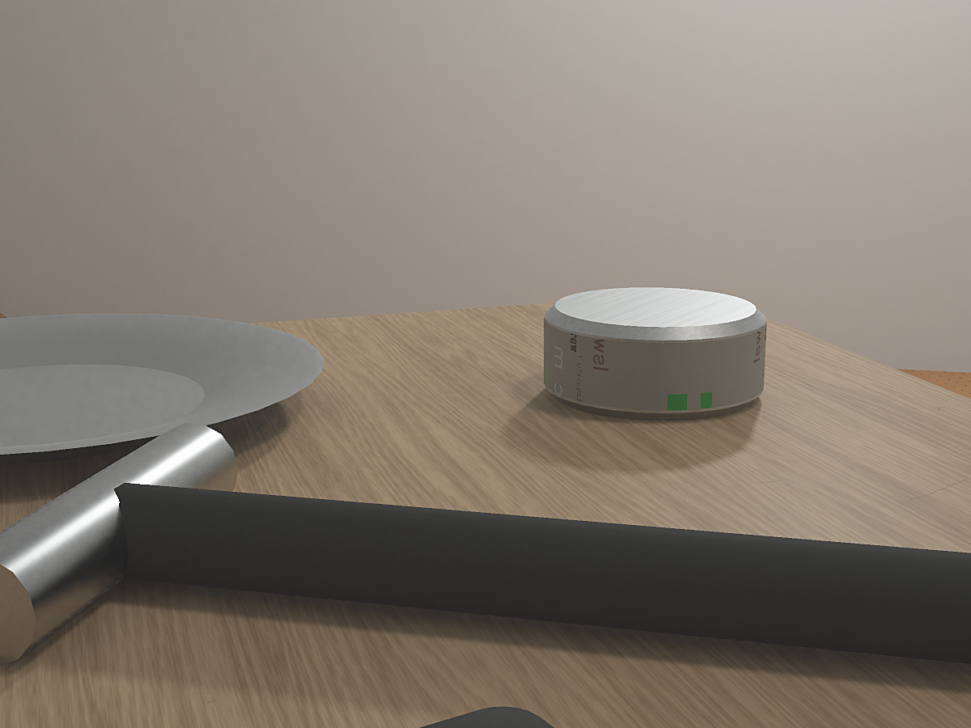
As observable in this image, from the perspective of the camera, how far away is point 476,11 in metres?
3.491

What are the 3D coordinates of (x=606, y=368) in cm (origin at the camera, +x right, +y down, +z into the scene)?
(4.4, 0.2, 51.5)

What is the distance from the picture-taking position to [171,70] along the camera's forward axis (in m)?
3.707

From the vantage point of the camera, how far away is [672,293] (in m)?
0.572

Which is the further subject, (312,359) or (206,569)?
(312,359)

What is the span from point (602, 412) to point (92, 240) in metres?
3.548

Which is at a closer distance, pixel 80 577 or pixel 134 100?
pixel 80 577

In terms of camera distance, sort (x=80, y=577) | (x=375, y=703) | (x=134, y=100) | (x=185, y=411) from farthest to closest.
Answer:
1. (x=134, y=100)
2. (x=185, y=411)
3. (x=80, y=577)
4. (x=375, y=703)

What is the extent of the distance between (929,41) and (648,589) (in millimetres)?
3204

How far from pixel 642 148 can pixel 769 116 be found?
310 mm

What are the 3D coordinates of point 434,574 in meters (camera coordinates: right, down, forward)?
(-0.012, 0.050, 0.338)

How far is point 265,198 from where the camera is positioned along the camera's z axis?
373.0cm

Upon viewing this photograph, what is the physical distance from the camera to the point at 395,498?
1.429 ft

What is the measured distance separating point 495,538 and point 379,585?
0.102ft

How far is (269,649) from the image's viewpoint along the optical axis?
33.2cm

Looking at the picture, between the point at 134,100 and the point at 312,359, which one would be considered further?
the point at 134,100

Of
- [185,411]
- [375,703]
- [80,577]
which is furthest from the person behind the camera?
[185,411]

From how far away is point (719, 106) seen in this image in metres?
3.411

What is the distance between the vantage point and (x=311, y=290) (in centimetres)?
376.1

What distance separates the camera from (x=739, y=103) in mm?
3398

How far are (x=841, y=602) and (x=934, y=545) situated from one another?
0.092 meters

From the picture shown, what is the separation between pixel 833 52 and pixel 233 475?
3.131 metres

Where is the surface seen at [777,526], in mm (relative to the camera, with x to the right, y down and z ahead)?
(84, 47, 411)
